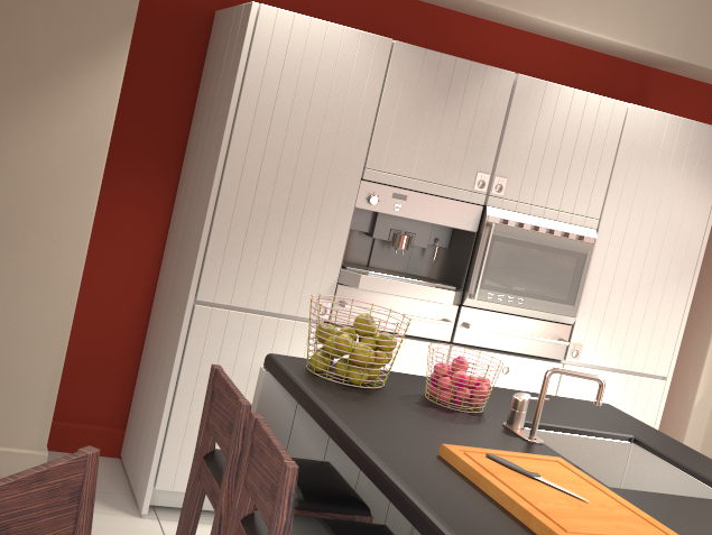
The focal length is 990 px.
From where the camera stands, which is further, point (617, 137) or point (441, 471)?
point (617, 137)

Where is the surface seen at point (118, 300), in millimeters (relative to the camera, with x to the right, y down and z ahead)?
(-1169, 160, 4846)

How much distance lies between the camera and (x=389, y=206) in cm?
447

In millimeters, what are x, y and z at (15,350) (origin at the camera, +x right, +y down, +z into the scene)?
(-1490, 363, 4293)

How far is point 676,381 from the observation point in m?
5.81

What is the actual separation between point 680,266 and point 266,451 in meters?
3.21

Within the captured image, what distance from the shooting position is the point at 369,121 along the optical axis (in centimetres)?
435

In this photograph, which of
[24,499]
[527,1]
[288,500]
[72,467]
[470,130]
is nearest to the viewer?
[24,499]

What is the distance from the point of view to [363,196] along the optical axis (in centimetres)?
441

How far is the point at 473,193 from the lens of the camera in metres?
4.60

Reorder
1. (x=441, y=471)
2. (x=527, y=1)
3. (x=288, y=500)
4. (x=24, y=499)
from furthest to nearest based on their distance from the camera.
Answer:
(x=527, y=1)
(x=441, y=471)
(x=288, y=500)
(x=24, y=499)

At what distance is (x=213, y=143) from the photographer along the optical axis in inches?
169

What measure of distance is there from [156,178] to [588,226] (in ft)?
6.89

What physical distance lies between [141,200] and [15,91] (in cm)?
91

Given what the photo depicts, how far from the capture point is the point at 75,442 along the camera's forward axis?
4883 millimetres

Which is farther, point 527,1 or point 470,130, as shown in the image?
point 527,1

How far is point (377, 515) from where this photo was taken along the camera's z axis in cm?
359

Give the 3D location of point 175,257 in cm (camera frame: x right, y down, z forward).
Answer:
(-84, -5, 460)

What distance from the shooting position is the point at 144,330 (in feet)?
16.1

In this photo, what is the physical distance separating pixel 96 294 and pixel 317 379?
2021 millimetres

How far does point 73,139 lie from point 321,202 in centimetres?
111

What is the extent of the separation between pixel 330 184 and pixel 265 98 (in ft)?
1.57
